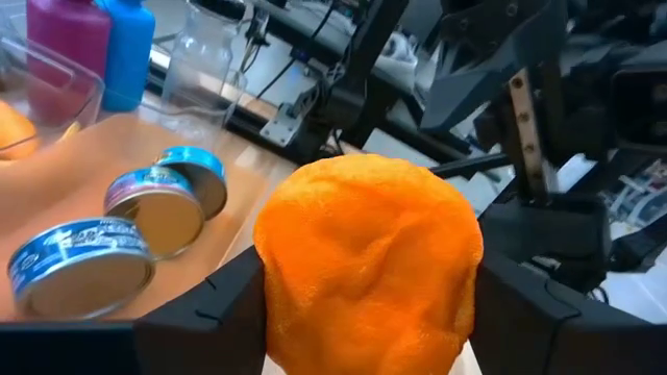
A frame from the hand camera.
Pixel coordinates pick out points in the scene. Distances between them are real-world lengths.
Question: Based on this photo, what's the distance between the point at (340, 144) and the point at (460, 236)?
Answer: About 65.1 cm

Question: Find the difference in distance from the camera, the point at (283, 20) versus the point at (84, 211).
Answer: About 49.1 cm

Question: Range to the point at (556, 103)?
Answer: About 18.0 cm

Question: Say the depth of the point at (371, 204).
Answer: About 8.0 cm

